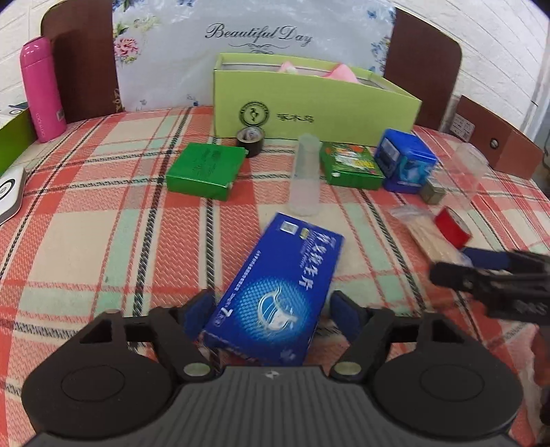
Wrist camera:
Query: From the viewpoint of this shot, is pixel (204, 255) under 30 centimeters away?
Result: yes
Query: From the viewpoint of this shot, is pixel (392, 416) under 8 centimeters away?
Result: yes
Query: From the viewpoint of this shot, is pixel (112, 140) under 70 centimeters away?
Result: yes
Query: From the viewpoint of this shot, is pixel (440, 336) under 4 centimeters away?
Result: no
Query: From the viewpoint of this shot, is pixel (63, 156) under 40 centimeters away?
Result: yes
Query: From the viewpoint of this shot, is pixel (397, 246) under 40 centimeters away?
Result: yes
